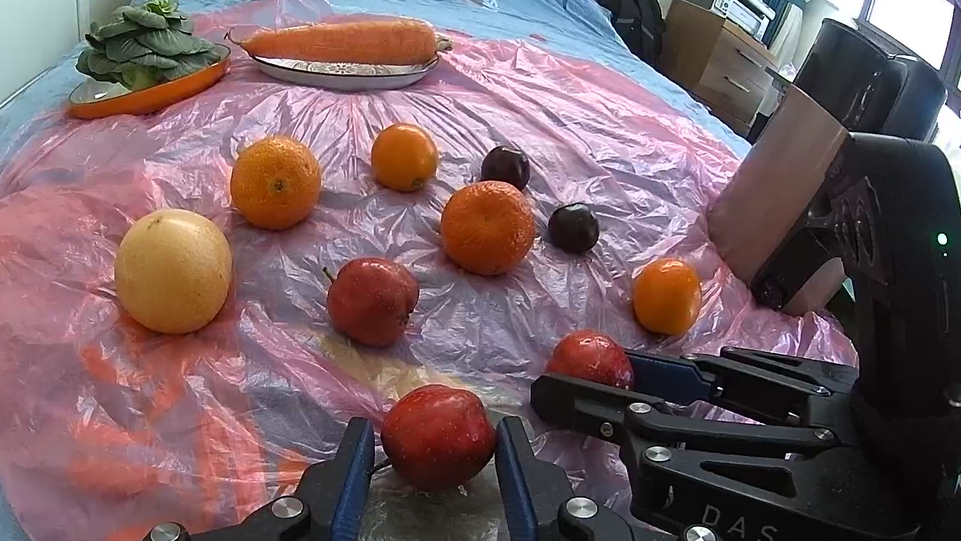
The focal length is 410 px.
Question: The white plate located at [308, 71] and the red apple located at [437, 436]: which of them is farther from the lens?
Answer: From the camera's viewpoint, the farther of the white plate located at [308, 71] and the red apple located at [437, 436] is the white plate.

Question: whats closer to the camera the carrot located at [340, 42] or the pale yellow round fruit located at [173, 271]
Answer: Of the carrot located at [340, 42] and the pale yellow round fruit located at [173, 271], the camera is closer to the pale yellow round fruit.

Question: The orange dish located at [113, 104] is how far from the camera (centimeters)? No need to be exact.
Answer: The distance from the camera to the orange dish located at [113, 104] is 22 centimeters.

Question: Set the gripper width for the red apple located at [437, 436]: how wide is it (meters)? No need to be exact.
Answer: The span of the red apple located at [437, 436] from edge to edge is 0.03 meters.

